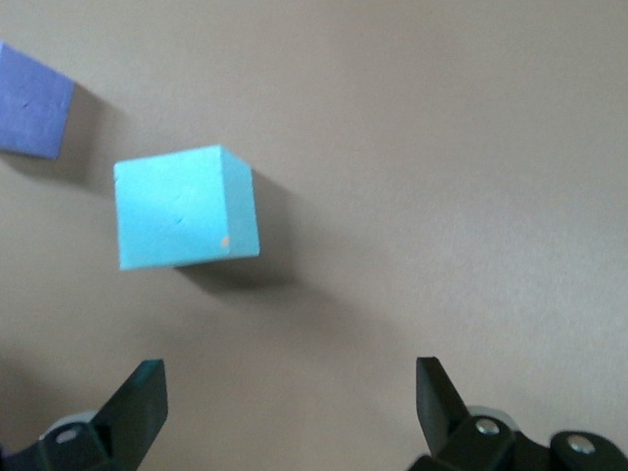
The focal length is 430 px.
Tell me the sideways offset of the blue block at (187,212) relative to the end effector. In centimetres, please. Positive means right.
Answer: -5.8
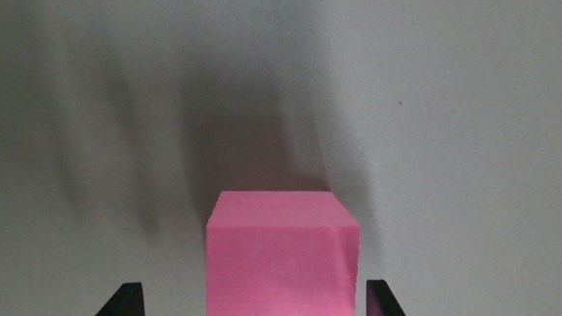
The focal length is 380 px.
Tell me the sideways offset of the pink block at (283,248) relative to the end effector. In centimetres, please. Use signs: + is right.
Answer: +1.2
